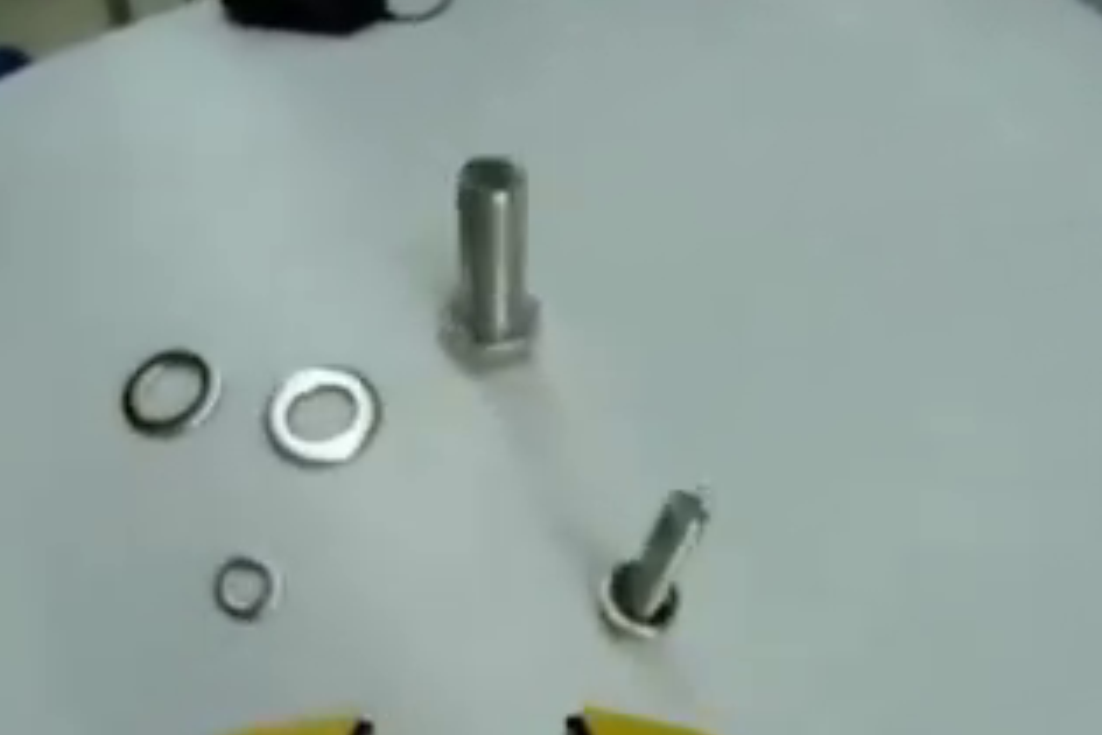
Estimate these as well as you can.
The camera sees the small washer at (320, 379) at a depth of 23.7 cm.
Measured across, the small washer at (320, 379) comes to 3.5 cm.
